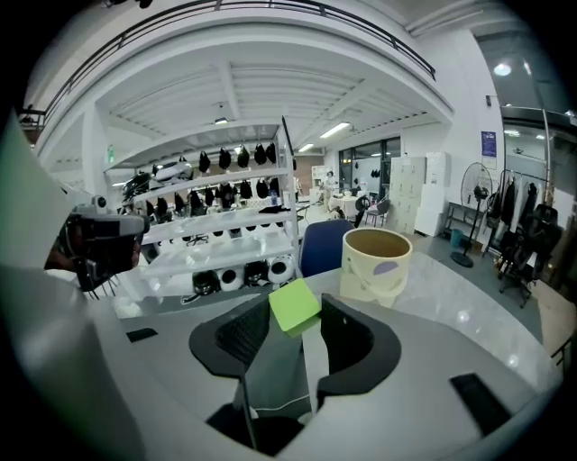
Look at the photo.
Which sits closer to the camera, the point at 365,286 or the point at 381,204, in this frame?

point at 365,286

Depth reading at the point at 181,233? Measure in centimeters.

104.8

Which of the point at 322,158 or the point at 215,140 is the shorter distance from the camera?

point at 215,140

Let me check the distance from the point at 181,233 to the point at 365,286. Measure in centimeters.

144.0

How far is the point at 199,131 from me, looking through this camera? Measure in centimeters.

81.3

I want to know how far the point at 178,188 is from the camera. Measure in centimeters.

91.3

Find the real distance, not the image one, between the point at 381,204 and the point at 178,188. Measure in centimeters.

376.3

